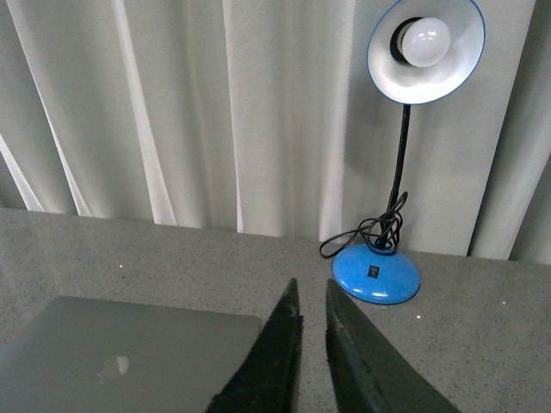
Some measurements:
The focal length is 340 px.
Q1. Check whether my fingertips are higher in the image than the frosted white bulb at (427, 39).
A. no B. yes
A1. A

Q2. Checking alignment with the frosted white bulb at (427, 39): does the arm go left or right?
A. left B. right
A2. B

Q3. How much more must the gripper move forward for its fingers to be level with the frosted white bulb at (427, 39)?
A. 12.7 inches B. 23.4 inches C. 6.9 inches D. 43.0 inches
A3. A

